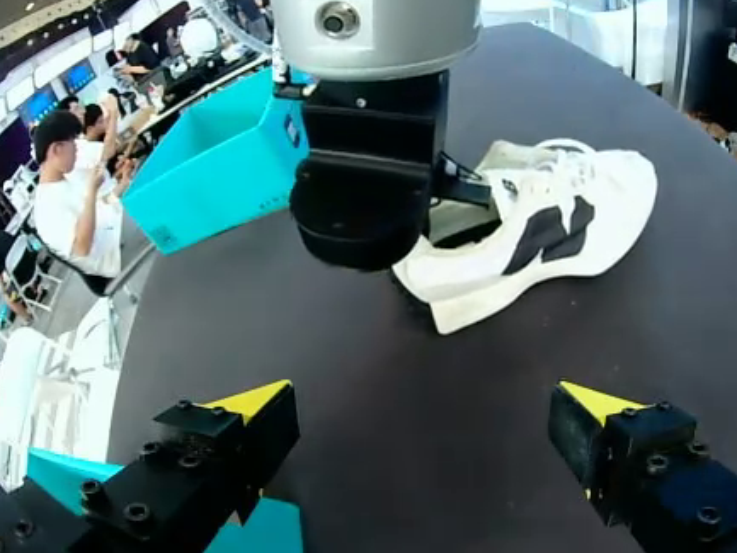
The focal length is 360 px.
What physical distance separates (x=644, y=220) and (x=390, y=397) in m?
0.28

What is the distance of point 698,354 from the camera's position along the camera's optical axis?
0.21 metres

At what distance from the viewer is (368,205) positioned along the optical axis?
0.552 feet

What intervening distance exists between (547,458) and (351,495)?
0.520ft

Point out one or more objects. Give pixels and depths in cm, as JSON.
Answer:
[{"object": "shoe", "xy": [540, 222], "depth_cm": 25.4}]

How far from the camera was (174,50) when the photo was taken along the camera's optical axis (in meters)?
4.57

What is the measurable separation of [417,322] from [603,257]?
18.5 cm

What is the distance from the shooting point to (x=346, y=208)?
16.8cm

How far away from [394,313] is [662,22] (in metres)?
2.15

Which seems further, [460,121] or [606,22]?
[606,22]

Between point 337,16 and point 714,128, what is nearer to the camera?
point 337,16

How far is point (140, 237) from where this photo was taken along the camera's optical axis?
1.32 meters

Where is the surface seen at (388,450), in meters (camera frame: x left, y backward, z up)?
(-0.012, -0.274, -0.144)

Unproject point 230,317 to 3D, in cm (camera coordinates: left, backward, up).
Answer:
(17.6, -43.4, -5.3)

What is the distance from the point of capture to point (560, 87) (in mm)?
519

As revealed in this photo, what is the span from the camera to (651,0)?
3.984 ft

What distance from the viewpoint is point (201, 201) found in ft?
1.68

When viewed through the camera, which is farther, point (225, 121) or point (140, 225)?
point (225, 121)
